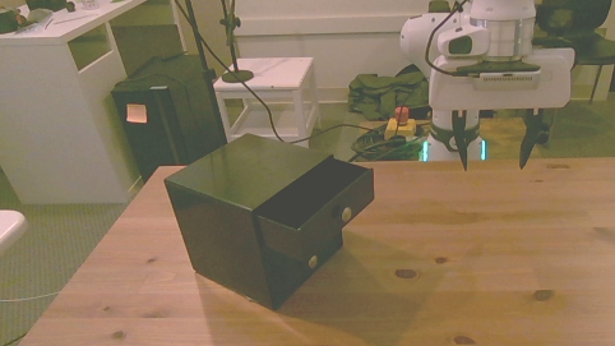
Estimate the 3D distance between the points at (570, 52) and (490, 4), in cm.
13.9
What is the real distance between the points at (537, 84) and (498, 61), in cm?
6.9
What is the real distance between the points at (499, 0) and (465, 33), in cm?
6.5
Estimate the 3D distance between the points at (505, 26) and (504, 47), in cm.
2.7
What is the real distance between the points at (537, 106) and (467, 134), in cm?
10.5
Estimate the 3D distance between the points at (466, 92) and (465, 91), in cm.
0.3
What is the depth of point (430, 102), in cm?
71.0
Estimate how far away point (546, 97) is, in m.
0.70
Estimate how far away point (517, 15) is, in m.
0.63
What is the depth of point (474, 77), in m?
0.69
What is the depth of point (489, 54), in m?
0.65
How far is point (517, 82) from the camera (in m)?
0.69
